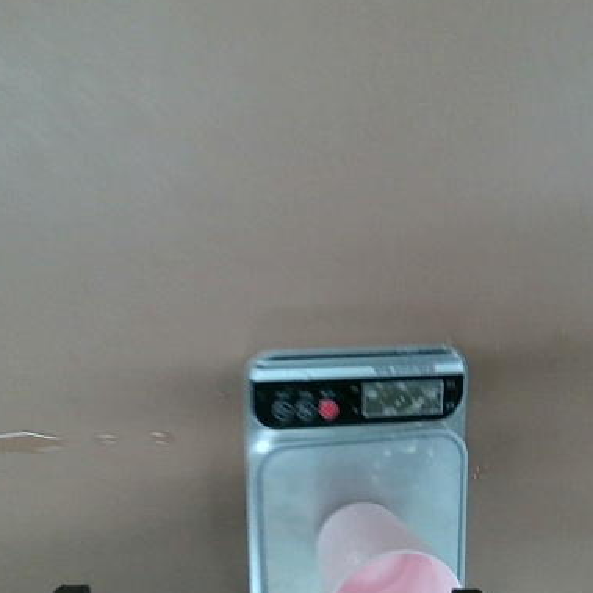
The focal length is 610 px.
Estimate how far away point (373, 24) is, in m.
0.360
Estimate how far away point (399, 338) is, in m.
0.409
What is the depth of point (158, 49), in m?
0.343
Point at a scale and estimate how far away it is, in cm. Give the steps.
Position in the image: (363, 424)
Edge pixels: (247, 499), (464, 493)
Size in the image = √((464 - 247)² + (499 - 493)²) = 217 px
Actual size ≈ 14.6 cm
Depth = focal length × actual size / size in the image = 610 × 14.6 / 217 = 41.0 cm
